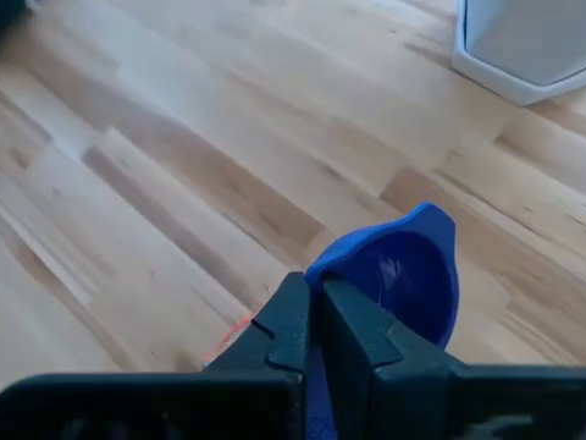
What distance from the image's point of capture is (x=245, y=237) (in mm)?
324

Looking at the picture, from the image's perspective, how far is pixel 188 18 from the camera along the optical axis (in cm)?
41.3

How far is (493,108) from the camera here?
0.34 metres

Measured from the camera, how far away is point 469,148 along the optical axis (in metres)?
0.33

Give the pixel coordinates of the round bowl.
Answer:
(397, 275)

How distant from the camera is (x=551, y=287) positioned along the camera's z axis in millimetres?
284

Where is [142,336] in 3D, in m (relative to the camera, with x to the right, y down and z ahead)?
(-0.120, 0.093, 0.308)

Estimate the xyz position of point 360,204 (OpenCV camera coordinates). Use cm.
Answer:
(5.4, -1.2, 32.2)

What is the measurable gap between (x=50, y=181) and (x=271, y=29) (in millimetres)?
262

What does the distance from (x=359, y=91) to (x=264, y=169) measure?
0.365ft

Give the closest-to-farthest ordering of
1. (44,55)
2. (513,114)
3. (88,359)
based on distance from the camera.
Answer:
(88,359)
(513,114)
(44,55)

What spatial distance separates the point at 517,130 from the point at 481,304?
146 mm

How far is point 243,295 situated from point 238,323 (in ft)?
0.07

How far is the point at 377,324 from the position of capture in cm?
7.4

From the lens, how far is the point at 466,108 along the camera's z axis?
338 millimetres

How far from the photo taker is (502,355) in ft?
0.90

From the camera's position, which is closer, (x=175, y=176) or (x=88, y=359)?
(x=88, y=359)

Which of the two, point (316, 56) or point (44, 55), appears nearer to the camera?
point (316, 56)
